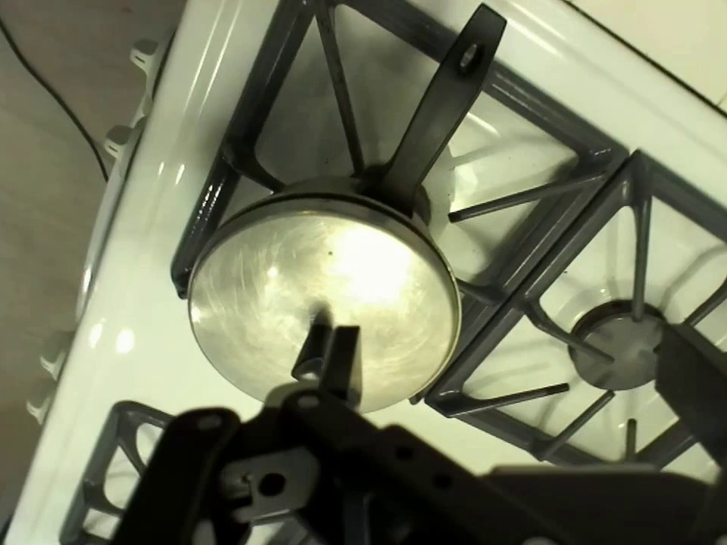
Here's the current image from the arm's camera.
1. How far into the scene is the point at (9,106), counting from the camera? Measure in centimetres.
The point at (9,106) appears at a camera distance of 140.3 cm.
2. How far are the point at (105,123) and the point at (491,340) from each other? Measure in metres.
distance from the point at (105,123) to the point at (491,340) is roughly 1.319 m
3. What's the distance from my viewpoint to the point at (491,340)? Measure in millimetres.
The distance between the lens and the point at (491,340) is 426 mm.
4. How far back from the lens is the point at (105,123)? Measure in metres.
From the lens, the point at (105,123) is about 1.437 m away.
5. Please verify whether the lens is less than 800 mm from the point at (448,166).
yep
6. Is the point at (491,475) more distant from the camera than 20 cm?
nope
